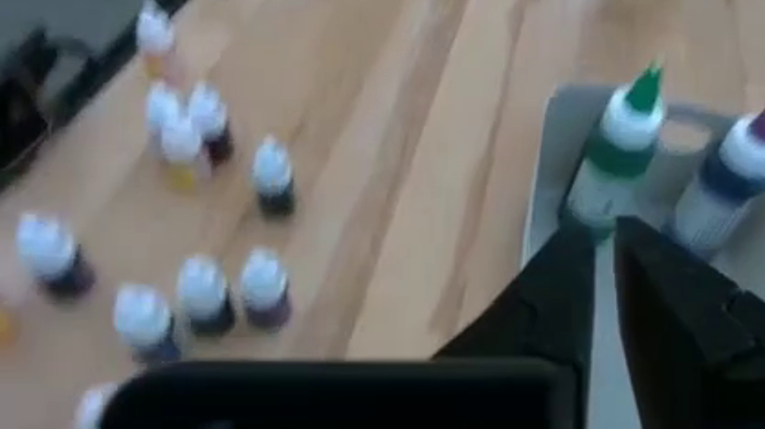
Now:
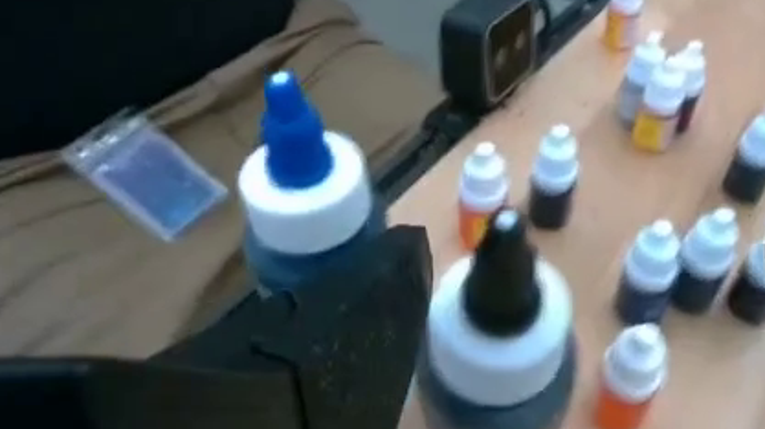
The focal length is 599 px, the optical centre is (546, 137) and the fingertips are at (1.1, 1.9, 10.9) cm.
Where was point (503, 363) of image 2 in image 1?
out of view
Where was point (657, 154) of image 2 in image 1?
[198, 188]
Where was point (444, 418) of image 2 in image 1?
out of view
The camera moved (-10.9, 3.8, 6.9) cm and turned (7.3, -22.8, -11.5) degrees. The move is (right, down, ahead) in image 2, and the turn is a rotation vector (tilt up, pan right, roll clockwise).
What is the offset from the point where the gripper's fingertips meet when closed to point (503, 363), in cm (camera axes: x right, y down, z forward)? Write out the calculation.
In image 1: out of view, so can't triangulate
Depth by eye ≈ 10.7 cm
Right of the camera = (x − centre x) × depth / focal length = (503 − 546) × 10.7 / 599 = -0.8 cm
Down from the camera = (y − centre y) × depth / focal length = (363 − 137) × 10.7 / 599 = 4.0 cm
Offset = (right, down, depth) − fingertips = (-0.8, 4.0, 10.7) − (1.1, 1.9, 10.9) = (-1.9, 2.1, -0.2) cm
Would the fingertips close on that exact spot? no
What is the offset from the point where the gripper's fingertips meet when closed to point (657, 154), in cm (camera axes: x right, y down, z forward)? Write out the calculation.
In image 1: (198, 188)
Lens distortion: small
With the camera's turn undone = (198, 188) rotated by (-7.3, 22.8, 11.5) degrees = (456, 214)
Disparity in x = 456 − 657 = -201 px
Pixels from centre = 456 − 546 = -90 px
Depth = (focal length × move right − pixels from centre × move ahead) / disparity = (599 × (-10.9) − (-90) × 6.9) / (-201) = (-6529.1 − (-621)) / (-201) = -5908.1 / (-201) = 29.4 cm
Right of the camera = (x − centre x) × depth / focal length = (657 − 546) × 29.4 / 599 = 5.4 cm
Down from the camera = (y − centre y) × depth / focal length = (154 − 137) × 29.4 / 599 = 0.8 cm
Offset = (right, down, depth) − fingertips = (5.4, 0.8, 29.4) − (1.1, 1.9, 10.9) = (4.3, -1.1, 18.5) cm
Would the fingertips close on that exact spot? no
